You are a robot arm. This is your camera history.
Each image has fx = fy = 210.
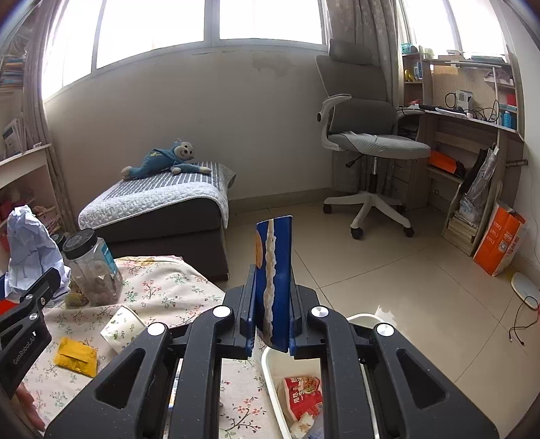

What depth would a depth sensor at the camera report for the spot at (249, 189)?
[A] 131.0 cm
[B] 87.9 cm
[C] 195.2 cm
A

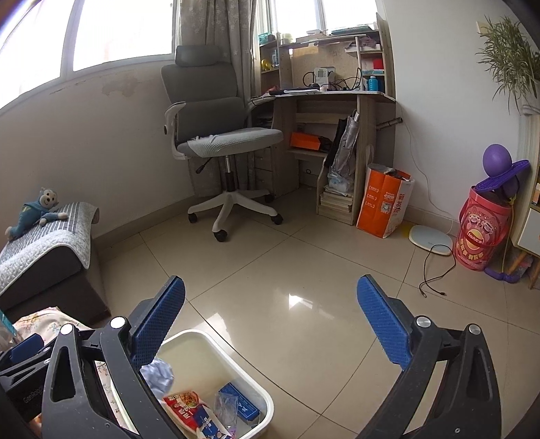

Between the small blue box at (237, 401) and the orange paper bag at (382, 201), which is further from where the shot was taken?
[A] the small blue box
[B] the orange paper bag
B

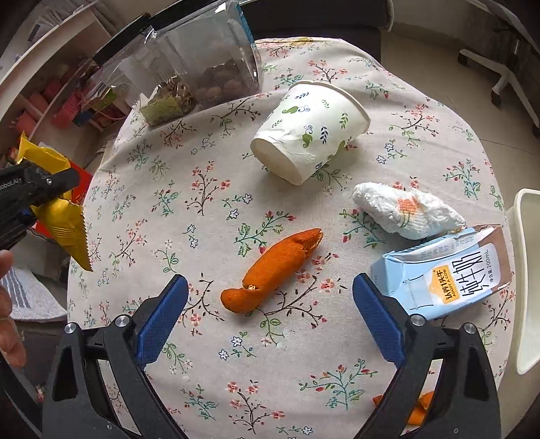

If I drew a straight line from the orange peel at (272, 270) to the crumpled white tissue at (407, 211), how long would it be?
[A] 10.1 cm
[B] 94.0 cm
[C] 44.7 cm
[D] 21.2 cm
A

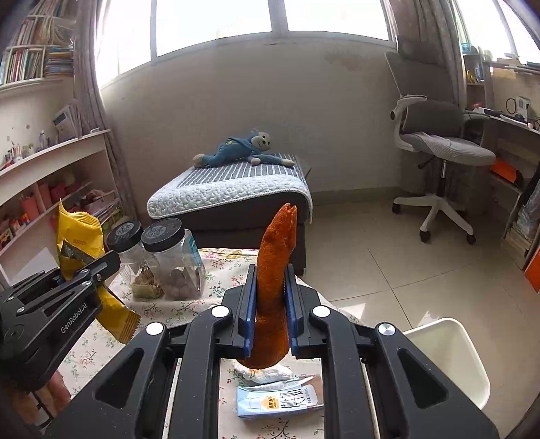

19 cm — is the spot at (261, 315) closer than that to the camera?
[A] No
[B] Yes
B

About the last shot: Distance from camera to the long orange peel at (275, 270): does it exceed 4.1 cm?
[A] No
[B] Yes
B

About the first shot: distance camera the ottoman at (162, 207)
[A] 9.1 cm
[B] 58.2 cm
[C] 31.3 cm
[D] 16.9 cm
B

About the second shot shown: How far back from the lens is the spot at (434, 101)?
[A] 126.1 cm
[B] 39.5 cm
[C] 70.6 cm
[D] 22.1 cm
C

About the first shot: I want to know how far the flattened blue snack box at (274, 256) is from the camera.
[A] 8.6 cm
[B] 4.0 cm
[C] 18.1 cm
A

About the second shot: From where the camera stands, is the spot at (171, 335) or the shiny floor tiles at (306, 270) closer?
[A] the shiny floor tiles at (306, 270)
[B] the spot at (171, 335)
B

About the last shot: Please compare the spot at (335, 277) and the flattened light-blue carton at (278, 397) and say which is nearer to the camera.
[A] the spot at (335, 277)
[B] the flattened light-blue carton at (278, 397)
B

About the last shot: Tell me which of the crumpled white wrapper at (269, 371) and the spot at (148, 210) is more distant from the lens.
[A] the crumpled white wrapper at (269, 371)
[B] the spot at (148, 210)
B

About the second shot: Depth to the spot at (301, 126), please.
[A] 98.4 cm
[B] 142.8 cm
B

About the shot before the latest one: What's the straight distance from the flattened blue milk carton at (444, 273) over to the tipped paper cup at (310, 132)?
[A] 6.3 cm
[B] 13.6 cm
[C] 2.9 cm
B

